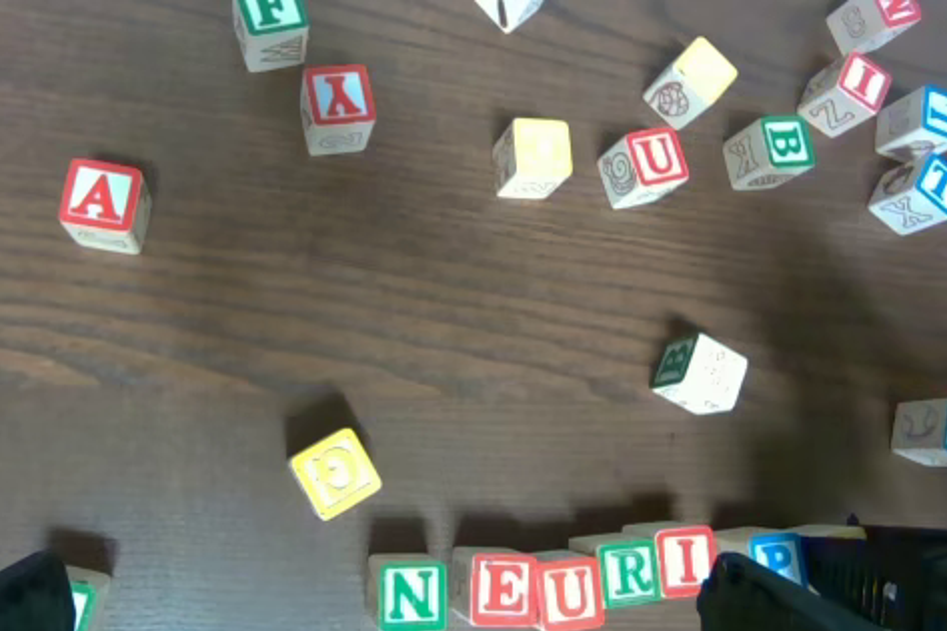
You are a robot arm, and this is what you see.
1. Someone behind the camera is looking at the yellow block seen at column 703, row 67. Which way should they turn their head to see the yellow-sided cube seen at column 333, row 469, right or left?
Left.
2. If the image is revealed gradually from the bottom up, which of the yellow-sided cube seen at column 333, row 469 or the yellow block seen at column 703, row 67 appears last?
The yellow block.
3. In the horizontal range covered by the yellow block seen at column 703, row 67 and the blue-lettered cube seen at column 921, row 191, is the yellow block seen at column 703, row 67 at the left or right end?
Left.
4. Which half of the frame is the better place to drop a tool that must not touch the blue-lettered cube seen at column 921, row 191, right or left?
Left.
